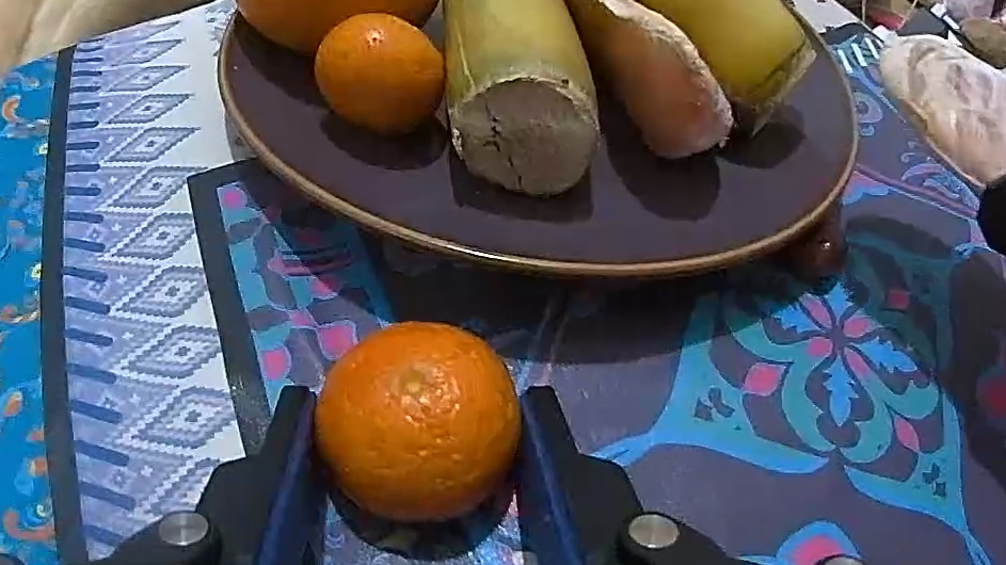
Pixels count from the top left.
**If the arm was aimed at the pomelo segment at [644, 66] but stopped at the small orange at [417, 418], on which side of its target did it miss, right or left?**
left

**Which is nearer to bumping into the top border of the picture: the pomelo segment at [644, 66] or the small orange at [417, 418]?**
the pomelo segment

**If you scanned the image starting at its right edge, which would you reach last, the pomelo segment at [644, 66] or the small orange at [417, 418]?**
the small orange

